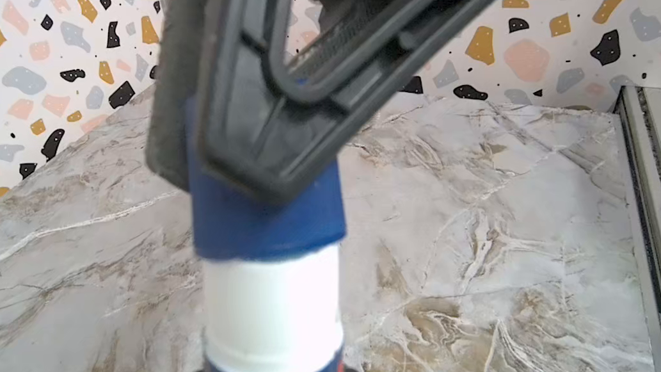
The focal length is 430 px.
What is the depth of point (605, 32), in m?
0.559
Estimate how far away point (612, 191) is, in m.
0.435
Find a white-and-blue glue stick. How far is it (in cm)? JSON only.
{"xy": [270, 250], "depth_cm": 6.4}
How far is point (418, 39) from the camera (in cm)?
6.7
